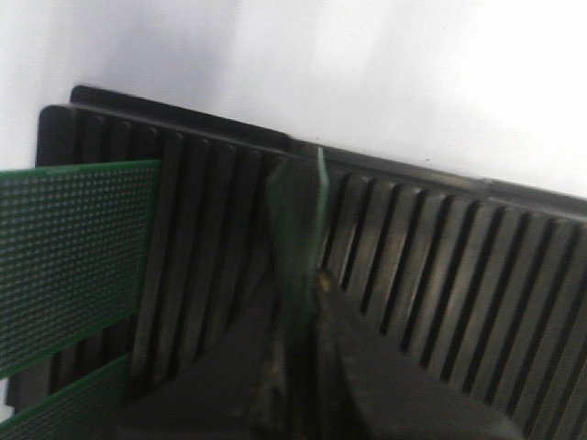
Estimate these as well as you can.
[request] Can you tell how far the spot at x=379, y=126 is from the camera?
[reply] Approx. 0.193 m
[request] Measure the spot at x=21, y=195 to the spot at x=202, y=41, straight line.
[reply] Approx. 0.105 m
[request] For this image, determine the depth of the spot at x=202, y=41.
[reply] Approx. 0.193 m
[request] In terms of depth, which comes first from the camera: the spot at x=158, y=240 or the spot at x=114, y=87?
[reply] The spot at x=158, y=240
